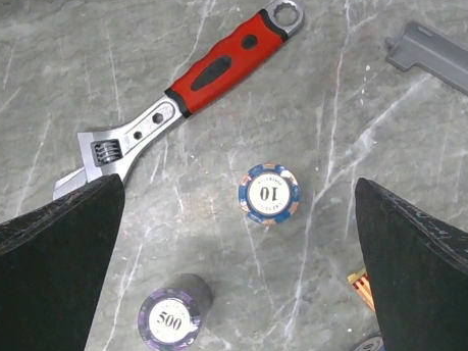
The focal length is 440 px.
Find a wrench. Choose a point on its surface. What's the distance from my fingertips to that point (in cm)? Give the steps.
Where the fingertips would meet: pixel (236, 187), depth ≈ 14.9 cm
Wrench: pixel (113, 147), depth ≈ 35.4 cm
Ahead = object depth − fingertip depth = 35.4 − 14.9 = 20.5 cm
Right of the fingertips ≈ -10.7 cm
Down from the fingertips ≈ -0.8 cm
Total distance = √(ahead² + right² + down²) = √(20.5² + (-10.7)² + (-0.8)²) = 23.1 cm
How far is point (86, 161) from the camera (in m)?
0.349
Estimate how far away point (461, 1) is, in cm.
37.8
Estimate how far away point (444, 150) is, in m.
0.356
